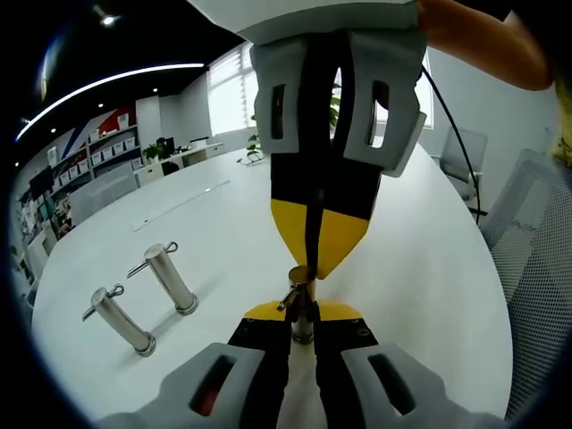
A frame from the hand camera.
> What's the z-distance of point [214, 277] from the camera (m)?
Around 0.175 m.
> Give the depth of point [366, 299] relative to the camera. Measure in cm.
Around 13.9 cm.
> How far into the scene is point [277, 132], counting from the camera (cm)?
Around 8.3 cm.
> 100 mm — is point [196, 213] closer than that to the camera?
Nope.
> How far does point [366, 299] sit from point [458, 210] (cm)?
Around 26.7 cm.
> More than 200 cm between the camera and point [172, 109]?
Yep.
